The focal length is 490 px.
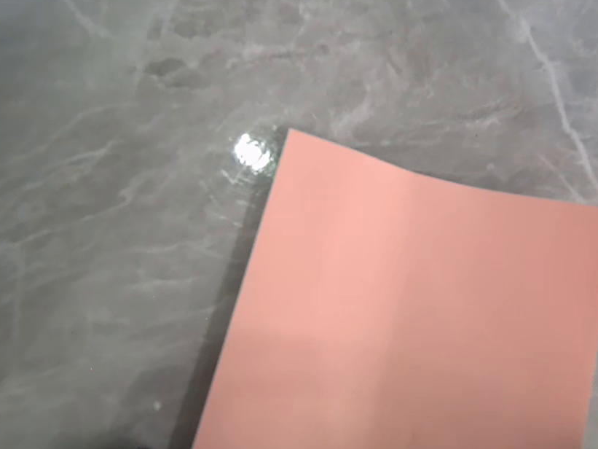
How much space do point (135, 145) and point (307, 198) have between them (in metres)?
0.038

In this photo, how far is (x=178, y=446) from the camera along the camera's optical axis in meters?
0.110

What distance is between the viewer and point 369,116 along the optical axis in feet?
0.395

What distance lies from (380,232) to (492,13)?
68mm

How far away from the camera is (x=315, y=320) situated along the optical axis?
0.111 metres

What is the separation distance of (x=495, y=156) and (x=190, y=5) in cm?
8.3

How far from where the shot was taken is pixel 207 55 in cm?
11.8

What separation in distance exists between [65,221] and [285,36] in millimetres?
61

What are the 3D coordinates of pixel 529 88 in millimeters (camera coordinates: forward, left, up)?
(126, -65, 36)

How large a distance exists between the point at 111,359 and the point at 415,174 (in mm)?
75

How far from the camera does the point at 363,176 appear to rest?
0.115 meters

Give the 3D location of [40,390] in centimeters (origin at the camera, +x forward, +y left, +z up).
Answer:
(10.9, 4.8, -3.0)

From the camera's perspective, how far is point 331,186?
0.376 ft

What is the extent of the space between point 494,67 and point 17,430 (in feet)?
0.433

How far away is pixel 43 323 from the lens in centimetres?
11.0

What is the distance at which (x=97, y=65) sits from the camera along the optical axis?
0.116m

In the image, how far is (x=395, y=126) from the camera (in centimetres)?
12.1

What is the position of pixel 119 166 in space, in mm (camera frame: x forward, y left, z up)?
(114, 37, 12)
